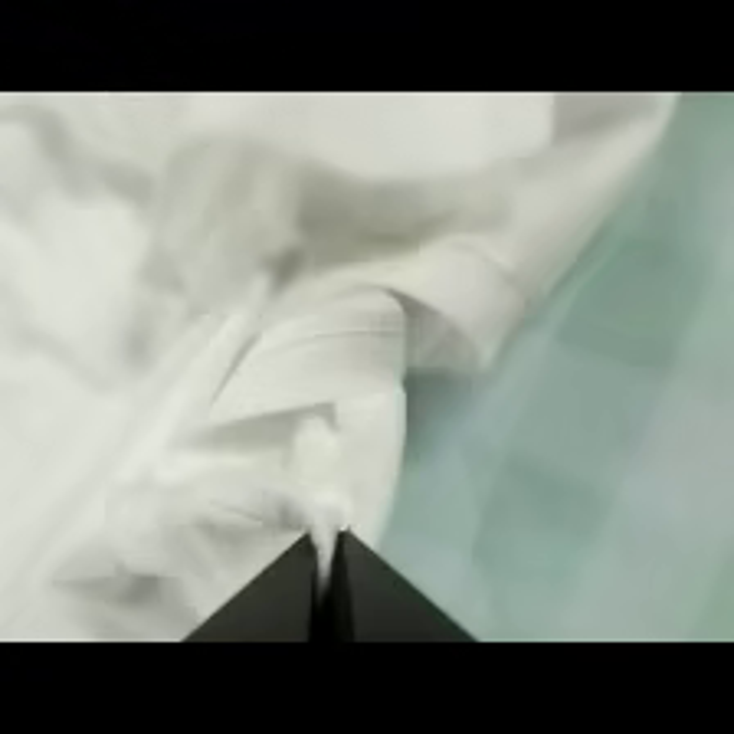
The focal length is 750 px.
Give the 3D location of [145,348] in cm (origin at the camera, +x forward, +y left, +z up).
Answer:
(29.3, 6.7, 2.3)

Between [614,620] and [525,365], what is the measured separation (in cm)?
9.1

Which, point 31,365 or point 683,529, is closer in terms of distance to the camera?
point 683,529

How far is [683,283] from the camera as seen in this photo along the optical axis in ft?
0.793

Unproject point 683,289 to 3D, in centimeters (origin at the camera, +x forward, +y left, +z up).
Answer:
(24.2, -11.7, 3.8)

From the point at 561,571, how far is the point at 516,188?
132mm

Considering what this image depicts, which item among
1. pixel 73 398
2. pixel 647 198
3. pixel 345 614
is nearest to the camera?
pixel 345 614

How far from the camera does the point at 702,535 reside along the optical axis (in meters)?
0.246

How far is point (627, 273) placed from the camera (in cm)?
24.7

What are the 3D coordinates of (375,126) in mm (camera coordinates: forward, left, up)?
(267, -20, 100)

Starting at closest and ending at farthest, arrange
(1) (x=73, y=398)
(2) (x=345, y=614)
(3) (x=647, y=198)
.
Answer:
(2) (x=345, y=614), (3) (x=647, y=198), (1) (x=73, y=398)

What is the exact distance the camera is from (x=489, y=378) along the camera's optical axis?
263mm

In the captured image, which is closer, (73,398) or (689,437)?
(689,437)

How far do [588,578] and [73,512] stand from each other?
0.192 metres

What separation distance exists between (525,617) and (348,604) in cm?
12.4

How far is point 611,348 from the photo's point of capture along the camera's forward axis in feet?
0.821

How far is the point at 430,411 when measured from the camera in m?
0.269

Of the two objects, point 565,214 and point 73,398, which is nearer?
point 565,214

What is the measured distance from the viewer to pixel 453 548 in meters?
0.269

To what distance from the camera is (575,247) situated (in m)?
0.253

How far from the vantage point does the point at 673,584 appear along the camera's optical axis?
24.9 cm

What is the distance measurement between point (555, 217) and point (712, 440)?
88mm

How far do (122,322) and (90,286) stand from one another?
2.0 cm
